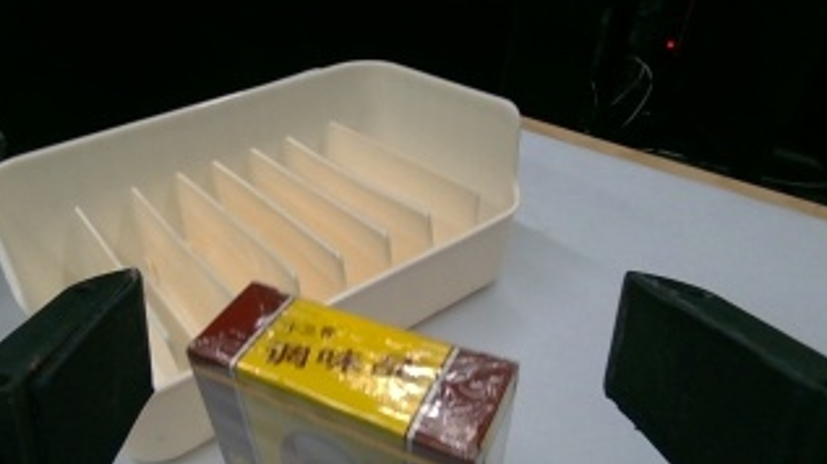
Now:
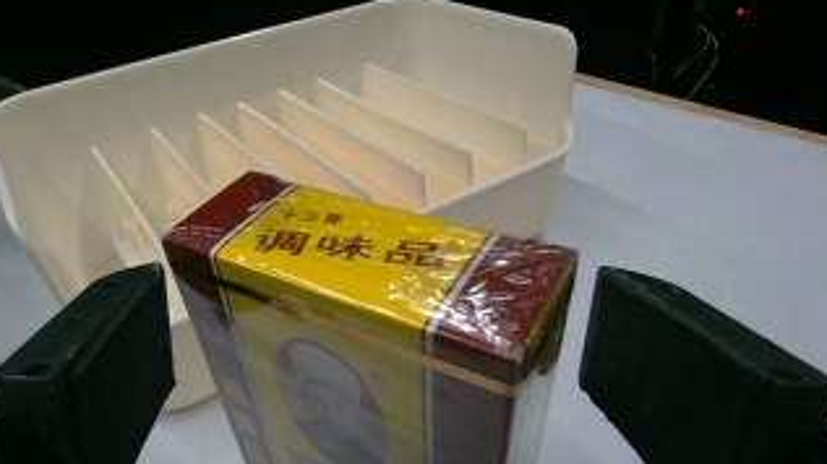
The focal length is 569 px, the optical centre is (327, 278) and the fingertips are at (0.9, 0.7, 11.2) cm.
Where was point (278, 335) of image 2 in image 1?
[284, 427]
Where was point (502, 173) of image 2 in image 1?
[458, 232]
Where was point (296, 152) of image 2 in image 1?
[270, 214]
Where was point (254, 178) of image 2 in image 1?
[257, 291]
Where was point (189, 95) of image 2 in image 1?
[167, 155]
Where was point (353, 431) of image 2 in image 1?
out of view
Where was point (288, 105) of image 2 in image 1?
[260, 165]
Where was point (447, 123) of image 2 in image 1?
[407, 185]
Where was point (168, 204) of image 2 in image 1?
[147, 257]
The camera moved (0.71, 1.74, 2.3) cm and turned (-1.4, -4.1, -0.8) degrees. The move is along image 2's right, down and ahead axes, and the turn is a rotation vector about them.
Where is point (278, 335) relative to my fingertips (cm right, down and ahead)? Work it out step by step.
Match in image 1: (284, 427)
Lens distortion: small
Corrected for the turn = (284, 427) rotated by (1.4, 4.1, 0.8) degrees = (323, 411)
Parallax in y = 411 - 335 = 76 px
Pixels from centre = 411 - 278 = 133 px
Depth = (focal length · move down - pixels from centre · move ahead) / parallax = (569 · 1.74 - 133 · 2.3) / 76 = (990.06 - 305.9) / 76 = 684.16 / 76 = 9.0 cm
Right of the camera = (x - centre x) · depth / focal length = (278 - 327) · 9.0 / 569 = -0.8 cm
Down from the camera = (y - centre y) · depth / focal length = (335 - 278) · 9.0 / 569 = 0.9 cm
Offset = (right, down, depth) - fingertips = (-0.8, 0.9, 9.0) - (0.9, 0.7, 11.2) = (-1.7, 0.2, -2.2) cm
Between the fingers? yes
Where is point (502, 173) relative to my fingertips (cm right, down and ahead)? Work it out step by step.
Match in image 1: (458, 232)
Lens distortion: small
Corrected for the turn = (458, 232) rotated by (1.4, 4.1, 0.8) degrees = (503, 219)
Parallax in y = 219 - 173 = 46 px
Pixels from centre = 219 - 278 = -59 px
Depth = (focal length · move down - pixels from centre · move ahead) / parallax = (569 · 1.74 - (-59) · 2.3) / 46 = (990.06 - (-135.7)) / 46 = 1125.76 / 46 = 24.5 cm
Right of the camera = (x - centre x) · depth / focal length = (502 - 327) · 24.5 / 569 = 7.5 cm
Down from the camera = (y - centre y) · depth / focal length = (173 - 278) · 24.5 / 569 = -4.5 cm
Offset = (right, down, depth) - fingertips = (7.5, -4.5, 24.5) - (0.9, 0.7, 11.2) = (6.6, -5.2, 13.3) cm
Between the fingers? no
